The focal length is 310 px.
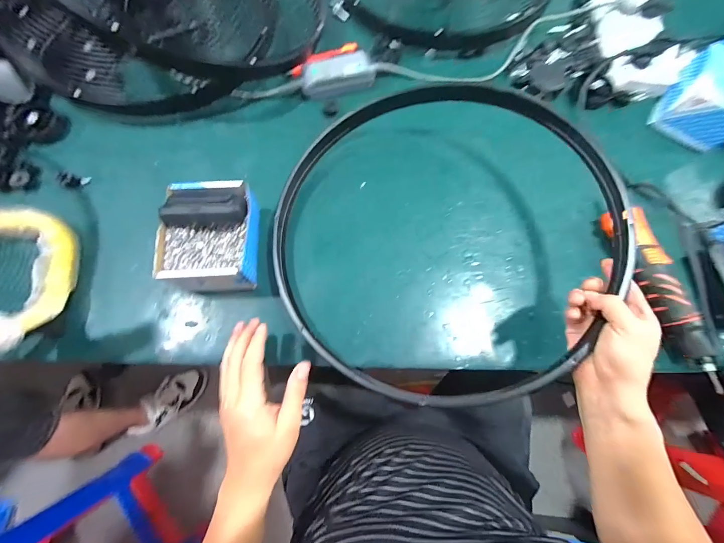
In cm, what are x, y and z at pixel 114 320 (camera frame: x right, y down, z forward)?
(-33.9, 6.8, 42.5)

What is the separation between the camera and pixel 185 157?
0.526 metres

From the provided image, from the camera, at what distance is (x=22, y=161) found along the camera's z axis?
47.4 centimetres

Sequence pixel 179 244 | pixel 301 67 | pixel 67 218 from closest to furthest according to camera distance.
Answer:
pixel 179 244 → pixel 67 218 → pixel 301 67

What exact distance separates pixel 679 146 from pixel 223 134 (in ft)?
2.563

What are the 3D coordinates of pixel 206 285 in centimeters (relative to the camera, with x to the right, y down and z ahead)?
(-21.1, 1.9, 41.9)

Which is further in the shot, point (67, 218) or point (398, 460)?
point (67, 218)

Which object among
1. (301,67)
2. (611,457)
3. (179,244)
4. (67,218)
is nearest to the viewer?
(611,457)

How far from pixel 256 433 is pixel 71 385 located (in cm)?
111.6

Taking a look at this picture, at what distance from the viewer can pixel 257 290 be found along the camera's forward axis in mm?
455

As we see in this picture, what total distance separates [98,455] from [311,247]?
1.130 meters

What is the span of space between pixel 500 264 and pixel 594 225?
166 mm

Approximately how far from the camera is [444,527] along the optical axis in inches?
11.30

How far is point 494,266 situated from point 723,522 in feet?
4.064

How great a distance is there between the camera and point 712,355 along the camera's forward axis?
0.402 metres

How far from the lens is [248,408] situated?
31.6 centimetres

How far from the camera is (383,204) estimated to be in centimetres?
50.4

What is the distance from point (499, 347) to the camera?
43.5cm

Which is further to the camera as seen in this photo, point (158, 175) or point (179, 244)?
point (158, 175)

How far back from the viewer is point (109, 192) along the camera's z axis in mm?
488

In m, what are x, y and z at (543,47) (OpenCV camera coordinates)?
(0.335, -0.412, 0.571)

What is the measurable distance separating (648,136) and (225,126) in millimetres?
737
